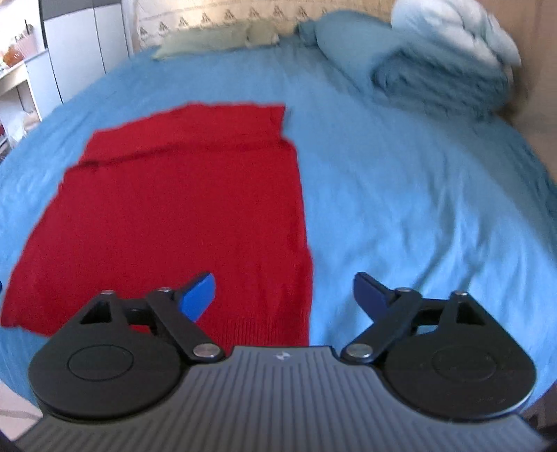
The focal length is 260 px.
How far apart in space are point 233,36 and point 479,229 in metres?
1.30

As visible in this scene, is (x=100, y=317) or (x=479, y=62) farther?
(x=479, y=62)

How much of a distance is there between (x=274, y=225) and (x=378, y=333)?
25.6cm

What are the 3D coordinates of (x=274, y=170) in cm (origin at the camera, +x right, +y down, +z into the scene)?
(-1.1, -7.5, 38.3)

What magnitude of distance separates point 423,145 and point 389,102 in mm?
184

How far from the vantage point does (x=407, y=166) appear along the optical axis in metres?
0.39

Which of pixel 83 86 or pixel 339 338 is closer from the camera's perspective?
pixel 339 338

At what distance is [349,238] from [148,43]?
6.475 feet

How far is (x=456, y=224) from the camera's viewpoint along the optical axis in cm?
31.1

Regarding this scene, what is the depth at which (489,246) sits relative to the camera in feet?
0.91

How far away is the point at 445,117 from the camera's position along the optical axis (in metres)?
0.51

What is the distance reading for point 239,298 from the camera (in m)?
0.26

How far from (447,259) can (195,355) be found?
0.32m

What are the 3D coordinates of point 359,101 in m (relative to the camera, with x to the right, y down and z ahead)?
(0.180, -0.279, 0.542)

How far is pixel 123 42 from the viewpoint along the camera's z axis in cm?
129.3

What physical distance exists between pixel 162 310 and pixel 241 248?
0.22m

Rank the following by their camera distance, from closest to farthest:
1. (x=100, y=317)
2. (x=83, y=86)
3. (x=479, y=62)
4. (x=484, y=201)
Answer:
(x=100, y=317) → (x=484, y=201) → (x=479, y=62) → (x=83, y=86)

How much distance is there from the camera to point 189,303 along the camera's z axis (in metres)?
0.10

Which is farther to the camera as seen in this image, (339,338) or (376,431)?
(339,338)

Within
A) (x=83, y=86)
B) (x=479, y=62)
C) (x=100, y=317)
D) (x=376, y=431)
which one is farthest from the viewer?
(x=83, y=86)

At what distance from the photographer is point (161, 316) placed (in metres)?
0.07

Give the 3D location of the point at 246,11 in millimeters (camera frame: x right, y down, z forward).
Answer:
(-224, -1311, 1224)

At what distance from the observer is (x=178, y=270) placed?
10.84 inches
